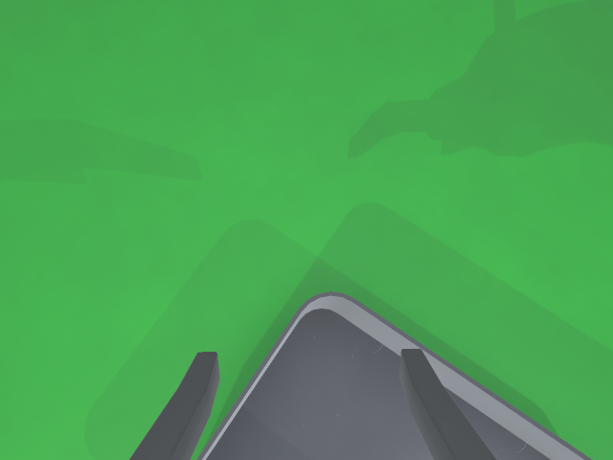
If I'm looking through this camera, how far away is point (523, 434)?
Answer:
Roughly 268 mm.
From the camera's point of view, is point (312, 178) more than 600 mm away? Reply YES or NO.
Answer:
NO.
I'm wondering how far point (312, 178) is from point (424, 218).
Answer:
Roughly 90 mm.
